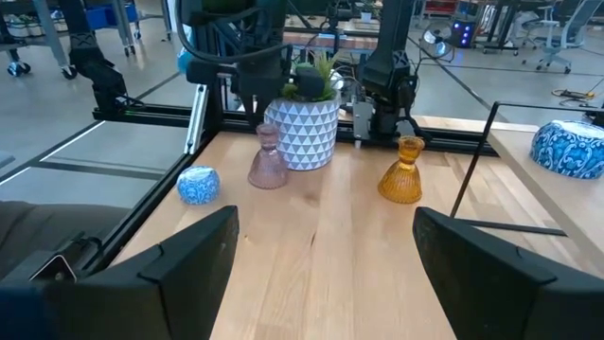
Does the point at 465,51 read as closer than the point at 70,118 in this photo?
No

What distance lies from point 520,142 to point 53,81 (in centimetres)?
425.7

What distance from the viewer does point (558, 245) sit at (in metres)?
0.408

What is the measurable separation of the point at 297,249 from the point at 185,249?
1.071ft

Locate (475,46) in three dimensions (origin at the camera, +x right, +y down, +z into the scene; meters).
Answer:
(2.933, -2.079, 5.138)

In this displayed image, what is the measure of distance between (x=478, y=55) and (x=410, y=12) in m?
5.546

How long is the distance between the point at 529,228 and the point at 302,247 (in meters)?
0.326

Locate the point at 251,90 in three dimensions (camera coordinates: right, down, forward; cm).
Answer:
(-6.6, -10.4, 40.1)

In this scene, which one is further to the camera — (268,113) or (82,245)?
(268,113)

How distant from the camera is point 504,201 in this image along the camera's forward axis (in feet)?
1.594

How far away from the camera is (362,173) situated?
53.8 centimetres

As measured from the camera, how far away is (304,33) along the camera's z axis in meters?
1.673

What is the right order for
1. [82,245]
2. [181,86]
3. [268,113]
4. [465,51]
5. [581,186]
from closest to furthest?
[581,186] → [82,245] → [268,113] → [181,86] → [465,51]

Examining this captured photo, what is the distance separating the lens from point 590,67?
14.585 feet

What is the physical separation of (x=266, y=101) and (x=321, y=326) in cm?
29.5

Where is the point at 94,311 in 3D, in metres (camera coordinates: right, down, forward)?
(-0.028, 0.019, 0.042)

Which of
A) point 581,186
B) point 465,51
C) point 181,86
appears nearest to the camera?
point 581,186

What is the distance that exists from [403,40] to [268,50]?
284 mm

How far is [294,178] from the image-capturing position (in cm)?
51.9

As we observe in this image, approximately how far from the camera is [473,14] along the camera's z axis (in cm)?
497.4

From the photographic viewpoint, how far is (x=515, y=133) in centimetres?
35.7

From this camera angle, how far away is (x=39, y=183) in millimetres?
1791

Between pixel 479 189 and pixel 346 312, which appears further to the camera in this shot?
pixel 479 189
